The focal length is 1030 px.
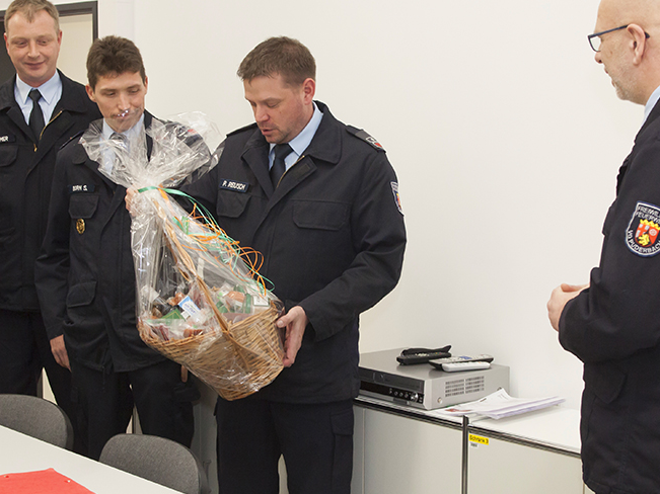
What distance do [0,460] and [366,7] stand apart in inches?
86.7

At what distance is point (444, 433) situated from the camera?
3.08 metres

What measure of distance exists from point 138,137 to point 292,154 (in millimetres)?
473

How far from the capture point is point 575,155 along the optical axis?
3.29 m

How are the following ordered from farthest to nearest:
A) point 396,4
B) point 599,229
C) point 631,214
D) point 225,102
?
1. point 225,102
2. point 396,4
3. point 599,229
4. point 631,214

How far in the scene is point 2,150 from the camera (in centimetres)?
369

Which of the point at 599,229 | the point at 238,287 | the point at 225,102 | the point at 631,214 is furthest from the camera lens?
the point at 225,102

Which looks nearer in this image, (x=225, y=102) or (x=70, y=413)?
(x=70, y=413)

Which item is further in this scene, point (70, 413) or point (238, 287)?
point (70, 413)

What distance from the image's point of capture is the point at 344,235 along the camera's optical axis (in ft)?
9.89

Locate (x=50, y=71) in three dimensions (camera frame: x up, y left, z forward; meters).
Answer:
(0.64, 1.02, 3.74)

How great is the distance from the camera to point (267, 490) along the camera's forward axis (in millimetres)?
3127

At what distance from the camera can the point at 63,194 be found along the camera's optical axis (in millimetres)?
3402

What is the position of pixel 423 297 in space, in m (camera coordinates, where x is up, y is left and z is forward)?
(-0.18, -0.34, 3.77)

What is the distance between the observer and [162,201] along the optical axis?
2666 mm

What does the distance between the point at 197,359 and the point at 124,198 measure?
851 millimetres

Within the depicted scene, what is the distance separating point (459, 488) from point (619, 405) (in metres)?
1.11

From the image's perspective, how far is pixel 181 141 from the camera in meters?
2.95

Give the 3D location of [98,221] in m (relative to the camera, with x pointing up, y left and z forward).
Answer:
(0.08, 0.75, 3.30)

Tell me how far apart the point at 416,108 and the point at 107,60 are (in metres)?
1.13

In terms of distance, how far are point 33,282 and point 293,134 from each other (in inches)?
46.7

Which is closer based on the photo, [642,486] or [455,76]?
[642,486]

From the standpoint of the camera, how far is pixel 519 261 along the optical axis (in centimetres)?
344
